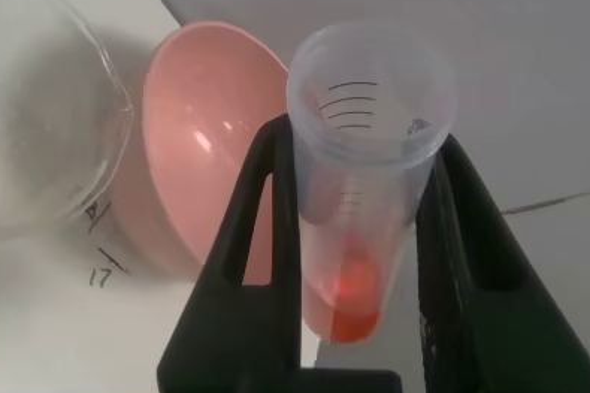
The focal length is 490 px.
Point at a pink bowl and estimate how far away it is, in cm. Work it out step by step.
Location: (215, 81)
Edges: (134, 241), (246, 32)
Span in the image = sqrt((246 - 134)^2 + (241 - 32)^2) = 237 px
Real span ≈ 13.1 cm
Depth = focal length * real span / span in the image = 490 * 13.1 / 237 = 27.1 cm
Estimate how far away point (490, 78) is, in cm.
32.5
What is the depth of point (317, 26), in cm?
32.8
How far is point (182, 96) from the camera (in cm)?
28.4
